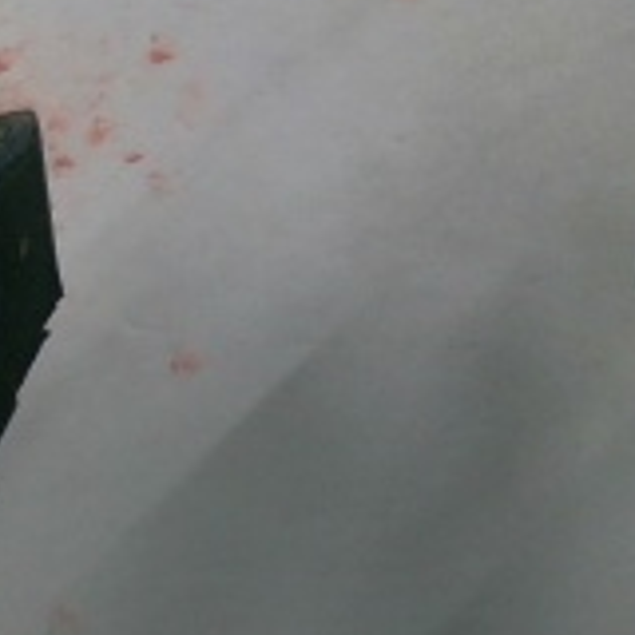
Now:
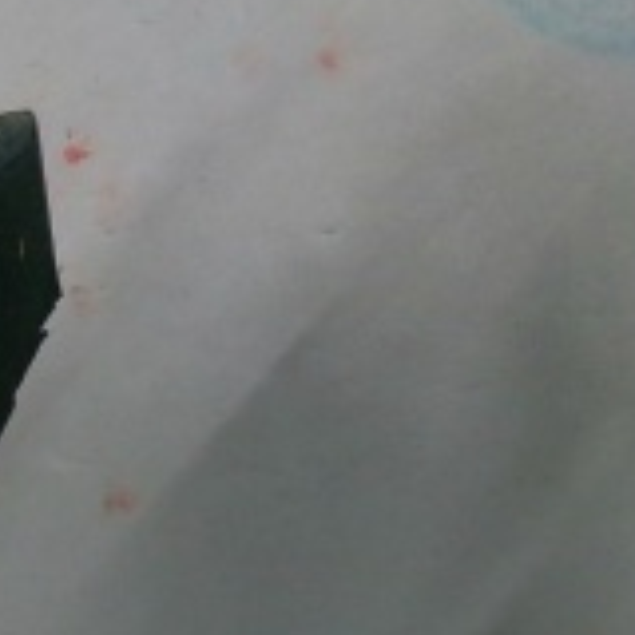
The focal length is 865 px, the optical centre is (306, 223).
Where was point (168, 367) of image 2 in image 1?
[239, 247]
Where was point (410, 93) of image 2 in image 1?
[484, 21]
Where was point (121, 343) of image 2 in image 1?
[194, 224]
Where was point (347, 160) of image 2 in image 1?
[420, 76]
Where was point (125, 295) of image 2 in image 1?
[200, 182]
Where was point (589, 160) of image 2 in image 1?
out of view
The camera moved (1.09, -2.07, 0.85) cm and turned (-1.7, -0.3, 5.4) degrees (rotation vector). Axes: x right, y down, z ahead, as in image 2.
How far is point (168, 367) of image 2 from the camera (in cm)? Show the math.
Same point in image 1: (239, 247)
Lens distortion: small
Corrected for the turn = (239, 247) rotated by (1.7, 0.3, -5.4) degrees = (245, 227)
Shift in y = 227 - 367 = -140 px
Pixels from centre = 227 - 223 = 4 px
Depth = (focal length * move down - pixels from centre * move ahead) / shift = (865 * (-2.07) - 4 * 0.85) / (-140) = (-1790.55 - 3.4) / (-140) = -1793.95 / (-140) = 12.8 cm
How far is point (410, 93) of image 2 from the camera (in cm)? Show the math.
Same point in image 1: (484, 21)
Lens distortion: small
Corrected for the turn = (484, 21) rotated by (1.7, 0.3, -5.4) degrees = (469, -23)
Shift in y = -23 - 93 = -116 px
Pixels from centre = -23 - 223 = -246 px
Depth = (focal length * move down - pixels from centre * move ahead) / shift = (865 * (-2.07) - (-246) * 0.85) / (-116) = (-1790.55 - (-209.1)) / (-116) = -1581.45 / (-116) = 13.6 cm
